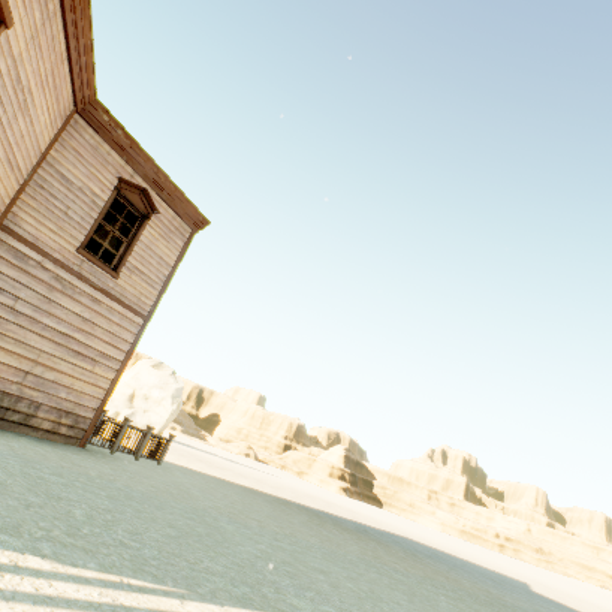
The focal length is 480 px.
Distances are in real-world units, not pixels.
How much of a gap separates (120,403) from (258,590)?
46.5 m

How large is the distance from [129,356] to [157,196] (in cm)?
433

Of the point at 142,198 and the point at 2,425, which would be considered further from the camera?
the point at 142,198

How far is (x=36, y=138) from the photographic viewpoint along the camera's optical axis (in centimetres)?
1023

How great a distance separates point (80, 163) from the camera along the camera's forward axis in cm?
1170

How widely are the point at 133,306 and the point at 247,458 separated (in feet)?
230

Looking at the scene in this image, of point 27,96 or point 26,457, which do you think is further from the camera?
point 27,96

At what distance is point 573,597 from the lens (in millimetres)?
22915

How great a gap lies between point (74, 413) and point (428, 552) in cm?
1445

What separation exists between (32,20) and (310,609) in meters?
8.87

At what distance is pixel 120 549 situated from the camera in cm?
471

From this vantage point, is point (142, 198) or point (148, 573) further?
point (142, 198)

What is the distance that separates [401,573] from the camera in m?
9.58

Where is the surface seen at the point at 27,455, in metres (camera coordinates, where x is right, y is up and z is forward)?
(-4.58, -2.58, 8.65)

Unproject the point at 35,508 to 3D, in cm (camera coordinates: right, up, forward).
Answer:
(-275, -214, 528)

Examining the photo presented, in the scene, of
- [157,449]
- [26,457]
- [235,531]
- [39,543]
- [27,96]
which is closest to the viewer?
[39,543]

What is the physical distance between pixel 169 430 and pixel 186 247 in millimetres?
72125

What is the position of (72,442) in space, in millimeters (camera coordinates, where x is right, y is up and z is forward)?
(-5659, -3477, 12641)

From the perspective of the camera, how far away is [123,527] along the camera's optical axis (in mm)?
5670

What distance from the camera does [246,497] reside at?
49.1 feet

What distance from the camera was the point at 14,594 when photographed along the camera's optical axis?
303 cm

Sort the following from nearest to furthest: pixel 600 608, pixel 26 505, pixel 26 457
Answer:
1. pixel 26 505
2. pixel 26 457
3. pixel 600 608

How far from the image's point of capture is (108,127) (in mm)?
11982
